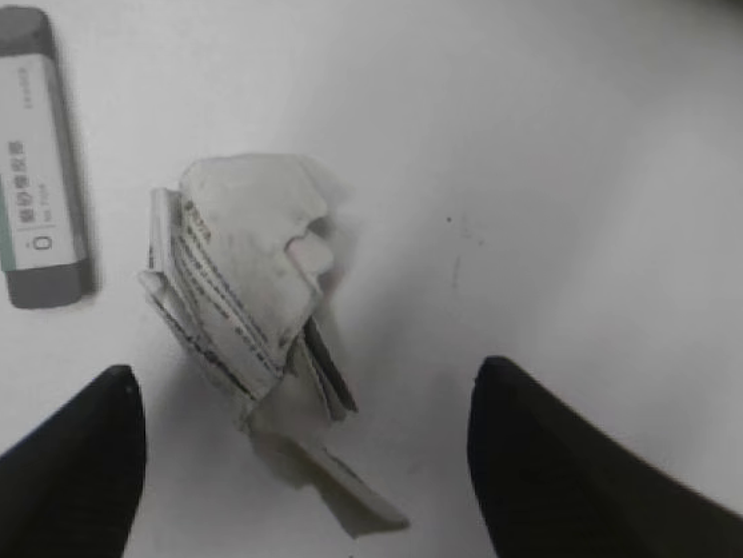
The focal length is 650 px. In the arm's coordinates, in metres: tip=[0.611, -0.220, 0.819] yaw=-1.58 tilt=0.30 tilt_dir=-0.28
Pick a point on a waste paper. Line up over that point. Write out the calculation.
Waste paper: at (256, 317)
Spot straight below the gripper: (299, 372)
Offset right in the image: about -0.010 m
Offset up in the image: about 0.014 m
Image right, in the arm's axes = (cos(yaw), sin(yaw)) = (cos(-1.58), sin(-1.58)) = (-0.009, -1.000)
Image up, in the arm's axes = (-sin(yaw), cos(yaw)) = (1.000, -0.009)
Move = offset right * image right + offset up * image up = -0.010 * (-0.009, -1.000) + 0.014 * (1.000, -0.009) = (0.014, 0.010) m
Target = tip + move = (0.611, -0.220) + (0.014, 0.010) = (0.625, -0.210) m
Length of the move = sqrt(0.014^2 + 0.010^2) = 0.017 m
Lined up before moving (within 0.02 m)? 0.017 < 0.02, so yes
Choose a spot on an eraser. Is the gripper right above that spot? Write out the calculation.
Eraser: at (23, 230)
Spot straight below the gripper: (299, 372)
Offset right in the image: about -0.057 m
Offset up in the image: about 0.033 m
Image right, in the arm's axes = (cos(yaw), sin(yaw)) = (cos(-1.58), sin(-1.58)) = (-0.009, -1.000)
Image up, in the arm's axes = (-sin(yaw), cos(yaw)) = (1.000, -0.009)
Move = offset right * image right + offset up * image up = -0.057 * (-0.009, -1.000) + 0.033 * (1.000, -0.009) = (0.034, 0.057) m
Target = tip + move = (0.611, -0.220) + (0.034, 0.057) = (0.645, -0.163) m
Length of the move = sqrt(0.034^2 + 0.057^2) = 0.066 m
Lined up (within 0.02 m)? 0.066 >= 0.02, so no
